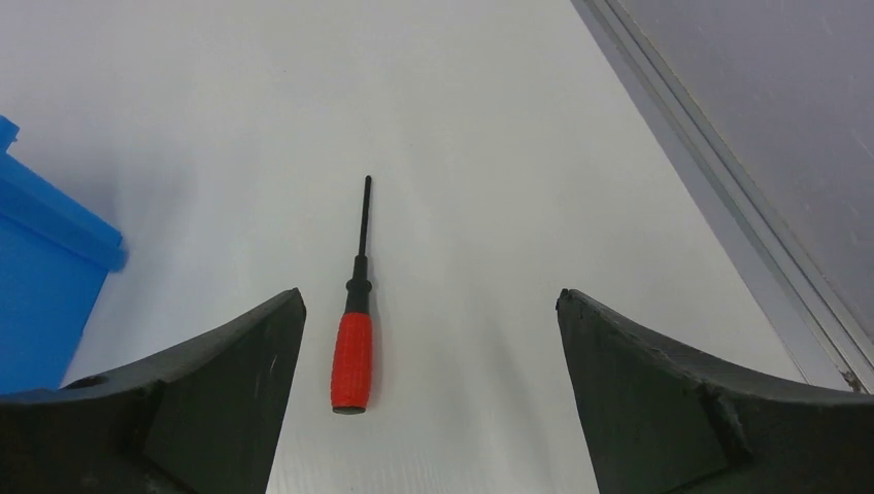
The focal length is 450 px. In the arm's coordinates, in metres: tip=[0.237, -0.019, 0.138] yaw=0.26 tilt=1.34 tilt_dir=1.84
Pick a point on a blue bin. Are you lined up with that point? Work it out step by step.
Blue bin: at (42, 300)
Where the gripper would land if lowered vertically: (446, 372)
Offset right in the image ≈ -0.235 m
Offset up in the image ≈ 0.038 m
Image right, in the arm's axes = (cos(yaw), sin(yaw)) = (cos(0.26), sin(0.26)) = (0.966, 0.257)
Image up, in the arm's axes = (-sin(yaw), cos(yaw)) = (-0.257, 0.966)
Move = offset right * image right + offset up * image up = -0.235 * (0.966, 0.257) + 0.038 * (-0.257, 0.966) = (-0.237, -0.024) m
New position = tip + move = (0.237, -0.019) + (-0.237, -0.024) = (0.000, -0.043) m
Length of the move = sqrt((-0.237)^2 + (-0.024)^2) = 0.238 m
Lined up (within 0.02 m)? 0.238 >= 0.02, so no
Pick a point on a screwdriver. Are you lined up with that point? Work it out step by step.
Screwdriver: at (358, 295)
Where the gripper would land if lowered vertically: (446, 372)
Offset right in the image ≈ -0.052 m
Offset up in the image ≈ 0.044 m
Image right, in the arm's axes = (cos(yaw), sin(yaw)) = (cos(0.26), sin(0.26)) = (0.966, 0.257)
Image up, in the arm's axes = (-sin(yaw), cos(yaw)) = (-0.257, 0.966)
Move = offset right * image right + offset up * image up = -0.052 * (0.966, 0.257) + 0.044 * (-0.257, 0.966) = (-0.062, 0.029) m
New position = tip + move = (0.237, -0.019) + (-0.062, 0.029) = (0.175, 0.010) m
Length of the move = sqrt((-0.062)^2 + 0.029^2) = 0.068 m
Lined up (within 0.02 m)? 0.068 >= 0.02, so no
